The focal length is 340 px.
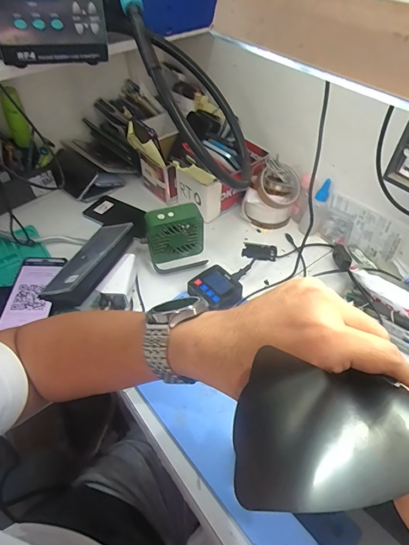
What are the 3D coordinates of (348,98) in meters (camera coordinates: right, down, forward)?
(0.220, -0.267, 0.523)

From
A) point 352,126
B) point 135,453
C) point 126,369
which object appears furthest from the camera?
point 135,453

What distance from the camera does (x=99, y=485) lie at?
554 mm

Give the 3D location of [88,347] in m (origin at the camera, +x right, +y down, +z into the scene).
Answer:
(-0.100, 0.065, 0.297)

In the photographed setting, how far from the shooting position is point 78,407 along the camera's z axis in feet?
3.21

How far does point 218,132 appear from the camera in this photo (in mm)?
713

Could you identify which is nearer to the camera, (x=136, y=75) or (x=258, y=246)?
(x=258, y=246)

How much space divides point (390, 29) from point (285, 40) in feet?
0.22

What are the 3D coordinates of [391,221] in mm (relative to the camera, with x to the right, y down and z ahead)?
(307, -83, 561)

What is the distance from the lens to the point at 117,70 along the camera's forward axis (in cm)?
71.6

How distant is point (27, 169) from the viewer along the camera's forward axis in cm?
73.4

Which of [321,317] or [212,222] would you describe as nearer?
[321,317]

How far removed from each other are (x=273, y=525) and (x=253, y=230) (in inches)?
18.90

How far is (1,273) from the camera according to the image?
622mm

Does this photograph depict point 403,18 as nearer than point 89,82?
Yes

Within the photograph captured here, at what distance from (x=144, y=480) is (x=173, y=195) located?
1.745 feet

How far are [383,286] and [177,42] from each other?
56.1cm

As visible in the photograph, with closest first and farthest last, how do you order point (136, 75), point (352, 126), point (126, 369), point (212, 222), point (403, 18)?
point (403, 18) → point (126, 369) → point (352, 126) → point (212, 222) → point (136, 75)

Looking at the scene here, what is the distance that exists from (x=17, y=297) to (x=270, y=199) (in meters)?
0.47

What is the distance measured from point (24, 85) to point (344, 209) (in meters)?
0.59

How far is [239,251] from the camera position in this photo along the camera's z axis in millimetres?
649

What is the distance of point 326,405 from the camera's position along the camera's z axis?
0.22 m

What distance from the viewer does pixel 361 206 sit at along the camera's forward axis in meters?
0.59
